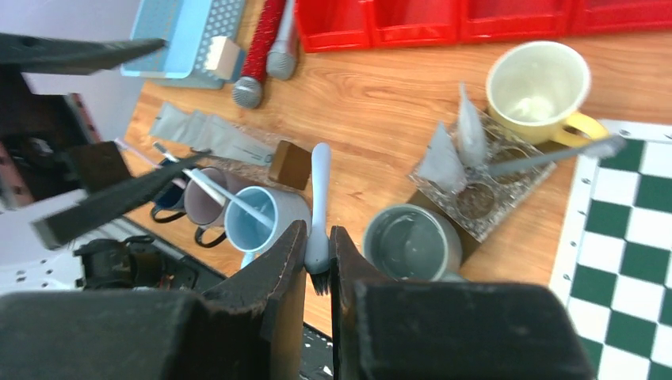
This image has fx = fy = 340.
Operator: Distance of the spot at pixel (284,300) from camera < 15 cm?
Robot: Yes.
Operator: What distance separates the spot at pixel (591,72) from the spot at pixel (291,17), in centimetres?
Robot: ~44.3 cm.
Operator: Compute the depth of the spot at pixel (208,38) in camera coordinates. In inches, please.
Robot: ~23.8 in.
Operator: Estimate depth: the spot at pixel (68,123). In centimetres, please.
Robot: ~25.7 cm.
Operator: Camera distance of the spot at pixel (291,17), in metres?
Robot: ~0.575 m.
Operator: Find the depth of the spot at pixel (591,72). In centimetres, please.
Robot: ~39.9 cm.
